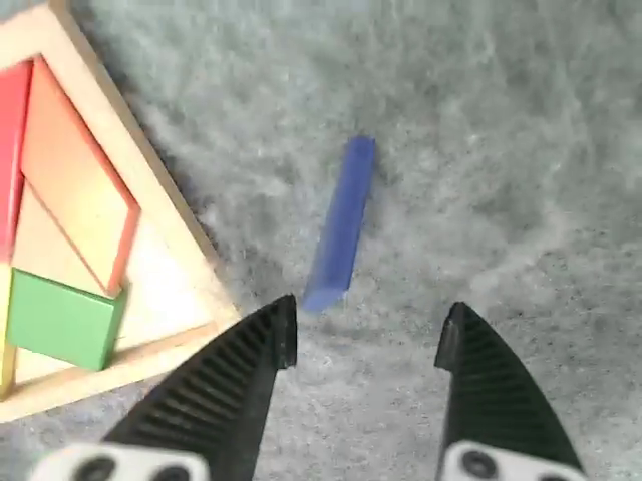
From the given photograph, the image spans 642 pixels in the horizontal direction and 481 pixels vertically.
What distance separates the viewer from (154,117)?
13.8 cm

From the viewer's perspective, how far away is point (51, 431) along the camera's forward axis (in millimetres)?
205

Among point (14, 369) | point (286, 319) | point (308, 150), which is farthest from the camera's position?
point (14, 369)

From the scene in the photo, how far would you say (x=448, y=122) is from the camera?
0.135m

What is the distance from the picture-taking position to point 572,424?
18.8 centimetres

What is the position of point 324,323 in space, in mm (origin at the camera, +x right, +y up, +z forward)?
(3, -33, 171)

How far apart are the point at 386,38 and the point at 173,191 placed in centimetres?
7.8

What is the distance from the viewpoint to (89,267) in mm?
151

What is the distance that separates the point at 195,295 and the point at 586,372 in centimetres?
15.1

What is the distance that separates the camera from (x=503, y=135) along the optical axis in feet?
0.446

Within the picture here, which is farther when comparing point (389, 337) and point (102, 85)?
point (389, 337)

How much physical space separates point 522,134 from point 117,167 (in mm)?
120

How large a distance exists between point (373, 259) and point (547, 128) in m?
0.066

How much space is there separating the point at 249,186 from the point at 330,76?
0.139 feet

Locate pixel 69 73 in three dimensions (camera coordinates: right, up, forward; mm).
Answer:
(-66, 44, 124)

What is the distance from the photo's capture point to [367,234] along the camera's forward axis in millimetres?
154

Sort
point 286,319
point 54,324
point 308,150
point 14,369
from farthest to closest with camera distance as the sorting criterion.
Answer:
point 14,369 → point 54,324 → point 308,150 → point 286,319

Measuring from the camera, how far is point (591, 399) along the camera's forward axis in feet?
0.594

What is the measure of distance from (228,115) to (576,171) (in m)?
0.107

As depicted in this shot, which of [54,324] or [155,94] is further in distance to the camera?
[54,324]

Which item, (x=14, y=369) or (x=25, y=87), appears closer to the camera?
(x=25, y=87)

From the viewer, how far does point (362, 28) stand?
0.125 meters

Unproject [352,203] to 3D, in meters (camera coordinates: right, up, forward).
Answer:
(0.010, 0.008, 0.120)
